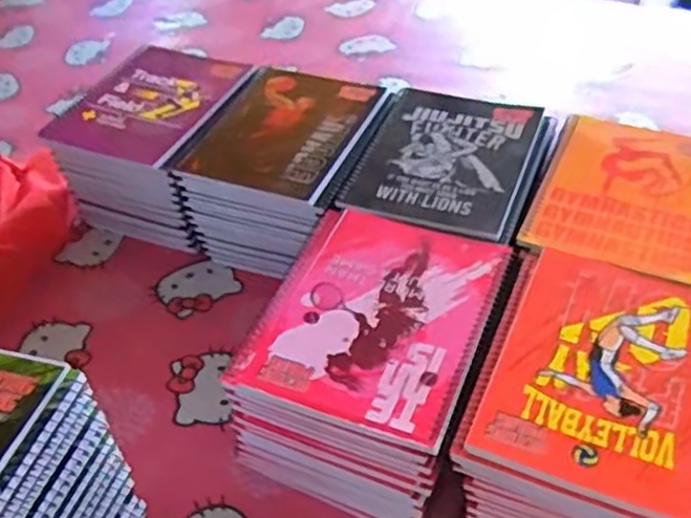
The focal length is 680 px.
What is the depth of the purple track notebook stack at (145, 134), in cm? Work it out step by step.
Opposite edges: (169, 48), (111, 231)
True size ≈ 21.9 cm
Size in pixels = sqrt((169 - 111)^2 + (231 - 48)^2) = 192 px
Distance from the camera = focal length * true size / size in pixels = 680 * 21.9 / 192 = 77.6 cm
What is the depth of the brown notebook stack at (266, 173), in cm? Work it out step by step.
Opposite edges: (322, 77), (214, 261)
True size ≈ 22.7 cm
Size in pixels = sqrt((322 - 214)^2 + (261 - 77)^2) = 213 px
Distance from the camera = focal length * true size / size in pixels = 680 * 22.7 / 213 = 72.5 cm
